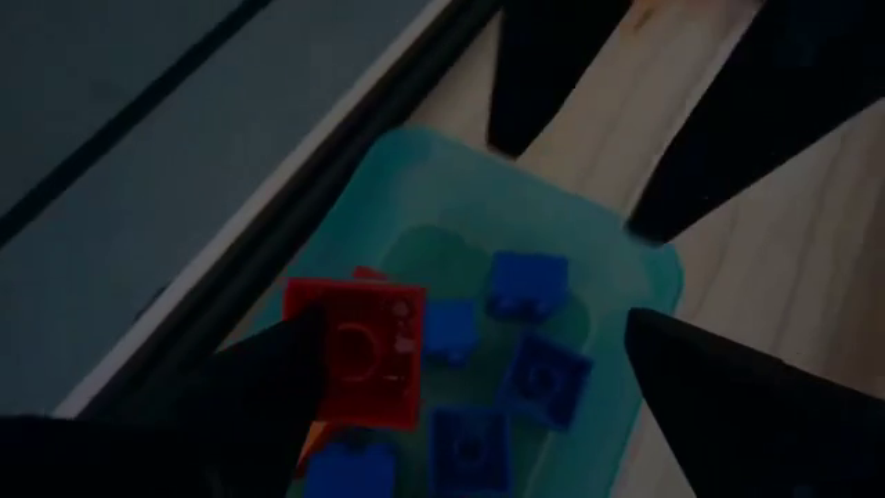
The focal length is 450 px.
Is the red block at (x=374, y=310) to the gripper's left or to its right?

Hmm, left.

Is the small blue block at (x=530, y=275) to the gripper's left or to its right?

Hmm, right.

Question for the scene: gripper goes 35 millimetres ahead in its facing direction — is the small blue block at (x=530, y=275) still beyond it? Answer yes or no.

yes

